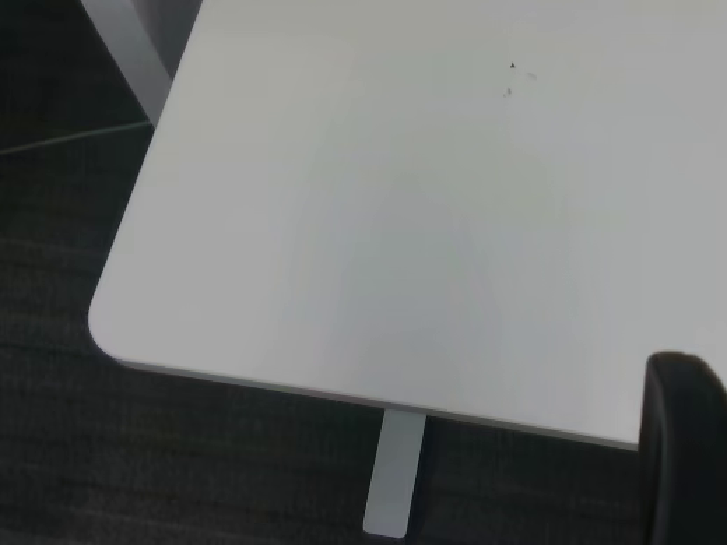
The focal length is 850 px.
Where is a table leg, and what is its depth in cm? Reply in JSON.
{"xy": [389, 496], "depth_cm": 133.7}
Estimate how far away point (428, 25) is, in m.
0.59
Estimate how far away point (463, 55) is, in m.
0.58
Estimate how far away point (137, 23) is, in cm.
58.6
